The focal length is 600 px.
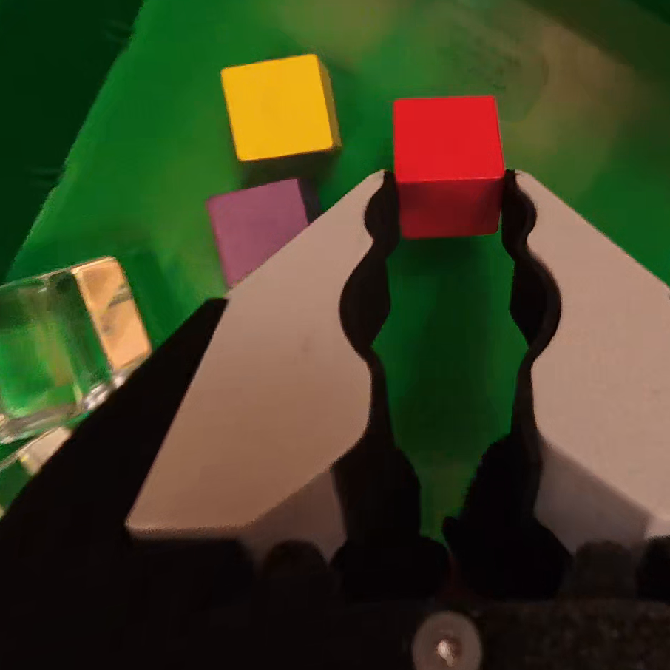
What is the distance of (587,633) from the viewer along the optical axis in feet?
0.170

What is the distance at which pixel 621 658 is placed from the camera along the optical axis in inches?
1.97

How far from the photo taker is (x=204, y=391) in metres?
0.086

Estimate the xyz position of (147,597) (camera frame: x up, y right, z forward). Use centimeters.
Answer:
(-2.4, -1.6, 6.7)

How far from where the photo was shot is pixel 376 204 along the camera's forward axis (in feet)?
0.391

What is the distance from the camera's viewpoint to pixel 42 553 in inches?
2.86

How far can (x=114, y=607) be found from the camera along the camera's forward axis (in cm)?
6.7

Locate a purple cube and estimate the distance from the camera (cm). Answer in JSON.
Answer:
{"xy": [256, 226], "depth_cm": 16.2}

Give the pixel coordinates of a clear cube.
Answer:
(24, 349)

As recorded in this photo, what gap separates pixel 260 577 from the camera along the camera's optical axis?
0.066 metres

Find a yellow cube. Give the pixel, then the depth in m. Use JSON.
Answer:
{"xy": [277, 107], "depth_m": 0.151}

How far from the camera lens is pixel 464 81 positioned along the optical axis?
0.542 feet

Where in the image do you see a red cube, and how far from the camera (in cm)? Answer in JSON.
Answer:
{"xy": [445, 162], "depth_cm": 13.2}
